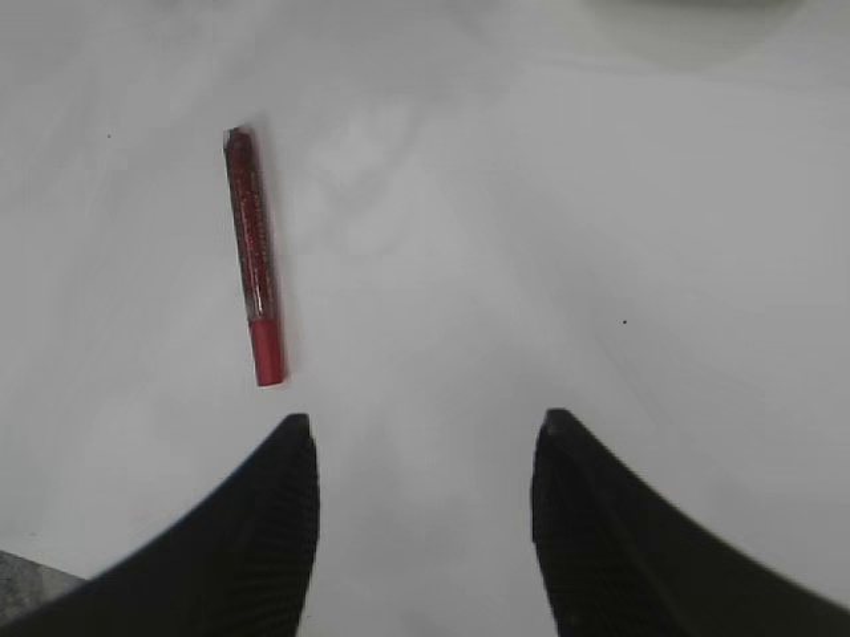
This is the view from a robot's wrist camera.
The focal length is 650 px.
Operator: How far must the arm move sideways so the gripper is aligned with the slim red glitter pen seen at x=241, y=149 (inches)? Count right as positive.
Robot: -3.3
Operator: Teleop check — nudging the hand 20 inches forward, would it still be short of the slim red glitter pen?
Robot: No.
